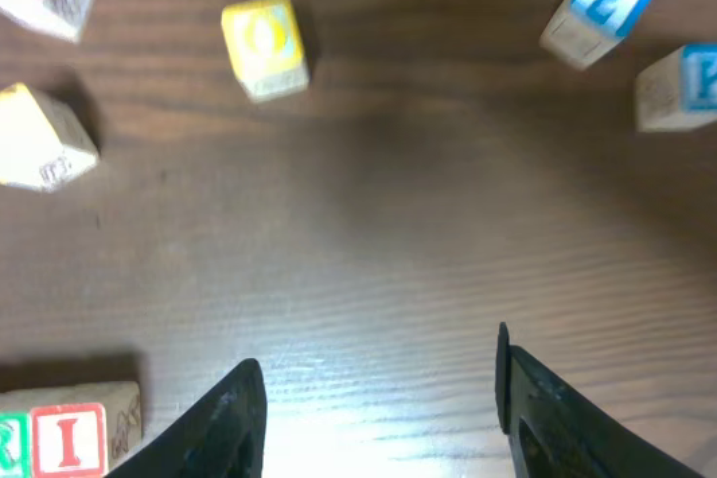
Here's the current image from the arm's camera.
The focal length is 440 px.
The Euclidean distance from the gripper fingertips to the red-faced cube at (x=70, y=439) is 157 millimeters.
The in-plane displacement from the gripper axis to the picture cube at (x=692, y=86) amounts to 142 millimeters to the right and 51 millimeters up.
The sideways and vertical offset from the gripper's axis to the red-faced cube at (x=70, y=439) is 124 millimeters to the left and 79 millimeters down.
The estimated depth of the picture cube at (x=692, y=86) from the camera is 193 millimeters.
